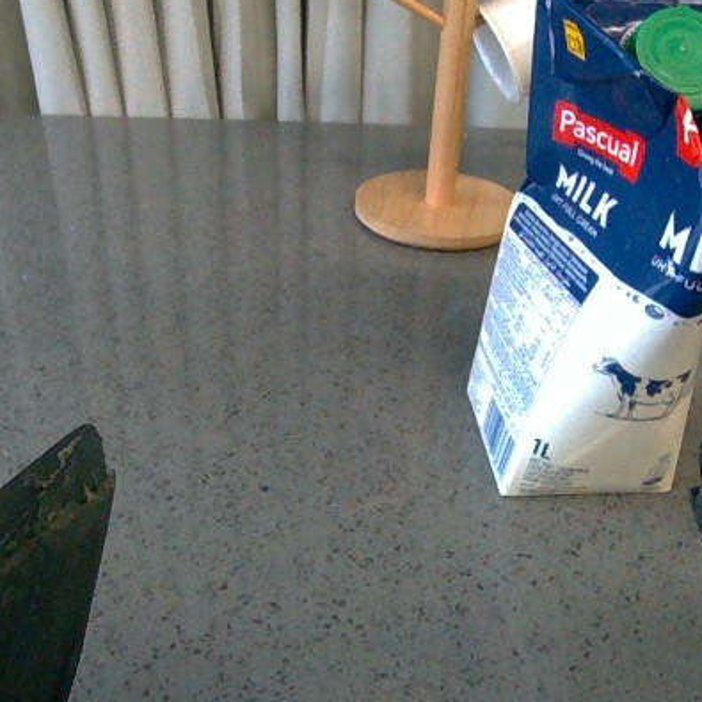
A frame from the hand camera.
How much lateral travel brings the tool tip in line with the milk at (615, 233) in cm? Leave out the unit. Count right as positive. 9.0
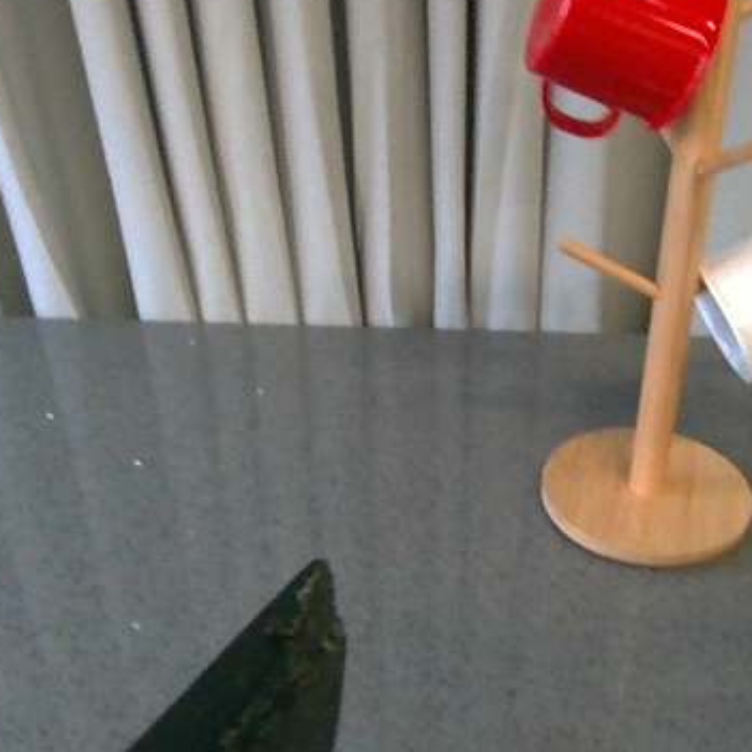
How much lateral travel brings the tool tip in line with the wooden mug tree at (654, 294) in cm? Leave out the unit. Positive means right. 8.2
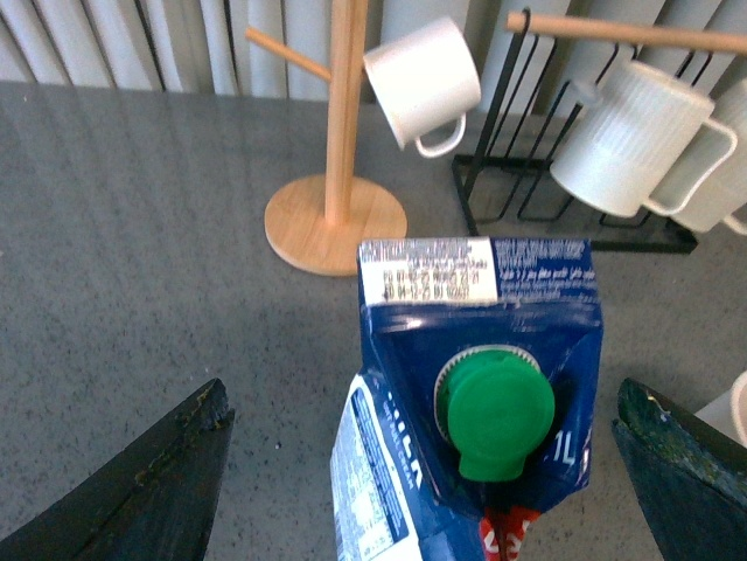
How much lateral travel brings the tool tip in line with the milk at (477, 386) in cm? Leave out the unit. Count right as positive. 1.8
